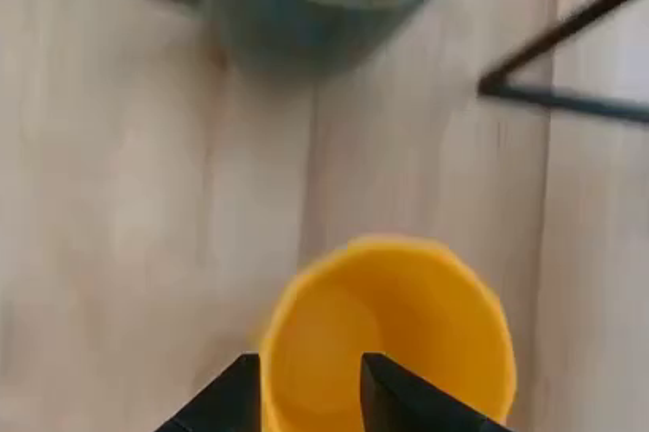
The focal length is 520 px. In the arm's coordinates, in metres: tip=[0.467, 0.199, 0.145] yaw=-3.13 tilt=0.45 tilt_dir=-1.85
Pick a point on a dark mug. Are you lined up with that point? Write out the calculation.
Dark mug: pixel (291, 35)
Where the gripper would land: (248, 342)
Offset right in the picture ≈ 0.006 m
Offset up in the picture ≈ 0.111 m
Picture right, in the arm's axes = (cos(yaw), sin(yaw)) = (cos(-3.13), sin(-3.13)) = (-1.000, -0.012)
Picture up, in the arm's axes = (-sin(yaw), cos(yaw)) = (0.012, -1.000)
Move = offset right × picture right + offset up × picture up = 0.006 × (-1.000, -0.012) + 0.111 × (0.012, -1.000) = (-0.005, -0.111) m
Goal = tip + move = (0.467, 0.199) + (-0.005, -0.111) = (0.462, 0.088) m
Distance to move = √((-0.005)² + (-0.111)²) = 0.111 m
Lined up (within 0.02 m)? 0.111 ≥ 0.02, so no
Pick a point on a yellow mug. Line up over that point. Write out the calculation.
Yellow mug: pixel (389, 297)
Where the gripper would land: (248, 342)
Offset right in the picture ≈ 0.062 m
Offset up in the picture ≈ 0.021 m
Picture right, in the arm's axes = (cos(yaw), sin(yaw)) = (cos(-3.13), sin(-3.13)) = (-1.000, -0.012)
Picture up, in the arm's axes = (-sin(yaw), cos(yaw)) = (0.012, -1.000)
Move = offset right × picture right + offset up × picture up = 0.062 × (-1.000, -0.012) + 0.021 × (0.012, -1.000) = (-0.062, -0.022) m
Goal = tip + move = (0.467, 0.199) + (-0.062, -0.022) = (0.405, 0.177) m
Distance to move = √((-0.062)² + (-0.022)²) = 0.066 m
Lined up before moving (within 0.02 m)? 0.066 ≥ 0.02, so no
